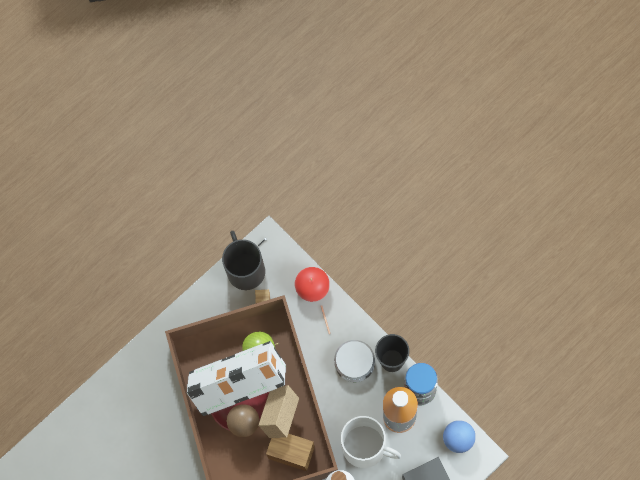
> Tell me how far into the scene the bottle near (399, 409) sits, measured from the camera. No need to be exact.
3.0 m
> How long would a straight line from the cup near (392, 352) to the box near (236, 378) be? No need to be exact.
0.4 m
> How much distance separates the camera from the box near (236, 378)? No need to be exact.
3.0 m
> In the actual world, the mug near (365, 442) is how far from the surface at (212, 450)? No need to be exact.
0.3 m
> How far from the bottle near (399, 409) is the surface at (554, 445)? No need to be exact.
1.0 m
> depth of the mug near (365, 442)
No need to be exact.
3.1 m
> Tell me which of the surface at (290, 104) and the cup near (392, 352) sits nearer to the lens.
The cup near (392, 352)
